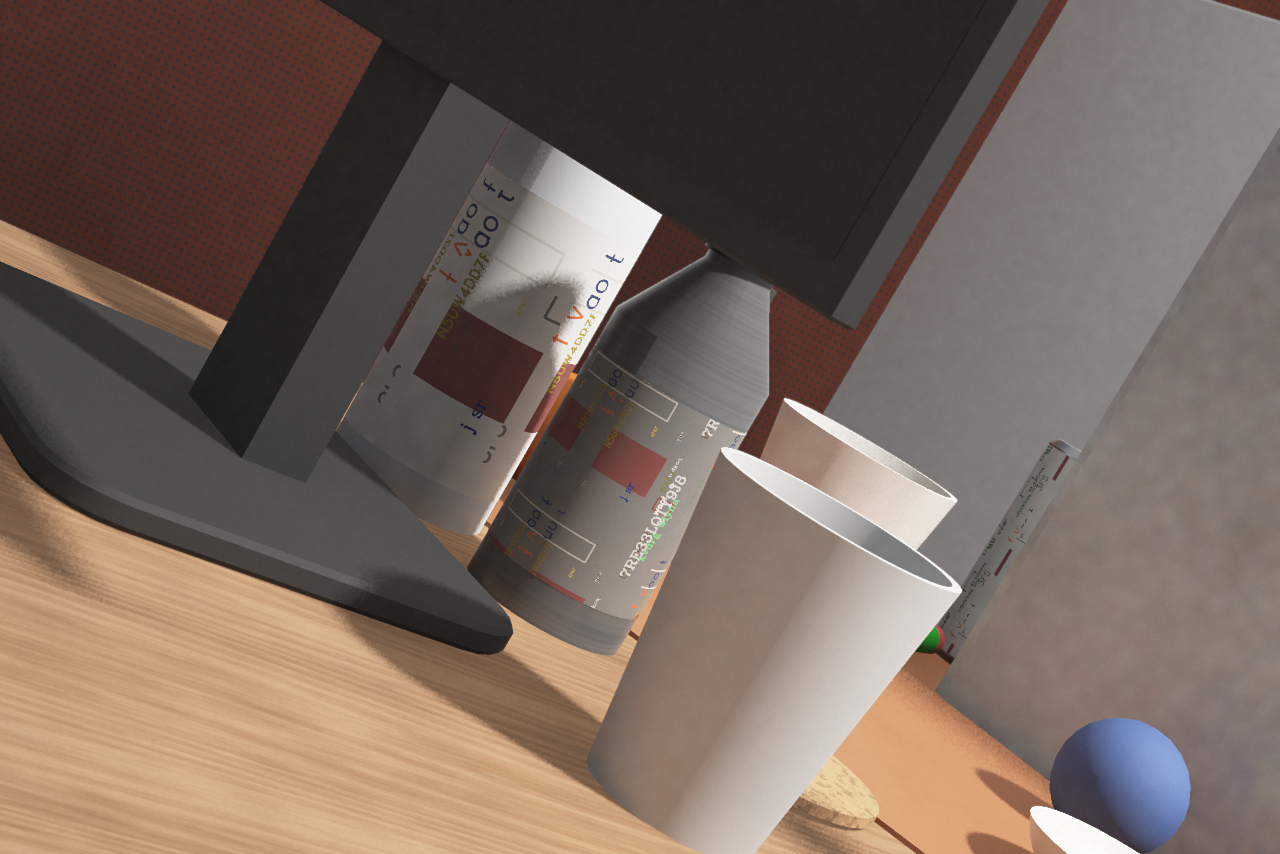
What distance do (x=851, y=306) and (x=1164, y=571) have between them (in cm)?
52.4

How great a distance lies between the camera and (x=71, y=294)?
0.75 metres

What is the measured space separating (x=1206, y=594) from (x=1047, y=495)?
0.18 m

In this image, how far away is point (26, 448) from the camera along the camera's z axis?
21.95 inches

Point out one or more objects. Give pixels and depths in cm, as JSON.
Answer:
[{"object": "ball", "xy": [1122, 782], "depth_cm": 82.5}]

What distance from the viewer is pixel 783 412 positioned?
93.3 cm

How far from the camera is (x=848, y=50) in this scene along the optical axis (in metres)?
0.49

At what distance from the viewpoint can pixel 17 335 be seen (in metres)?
0.65

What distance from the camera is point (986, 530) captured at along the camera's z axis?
2.13 meters

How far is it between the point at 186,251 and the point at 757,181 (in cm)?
322.5

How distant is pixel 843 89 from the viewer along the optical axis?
48.4cm

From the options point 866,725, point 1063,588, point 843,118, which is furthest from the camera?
point 1063,588

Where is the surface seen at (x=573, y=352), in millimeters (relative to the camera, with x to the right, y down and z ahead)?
(-25, -28, 771)

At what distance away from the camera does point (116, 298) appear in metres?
0.83

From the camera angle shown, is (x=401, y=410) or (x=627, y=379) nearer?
(x=627, y=379)

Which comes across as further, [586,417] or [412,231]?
[586,417]

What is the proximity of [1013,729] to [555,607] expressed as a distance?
0.34 m

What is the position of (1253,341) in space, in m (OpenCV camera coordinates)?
(0.281, -0.039, 0.944)
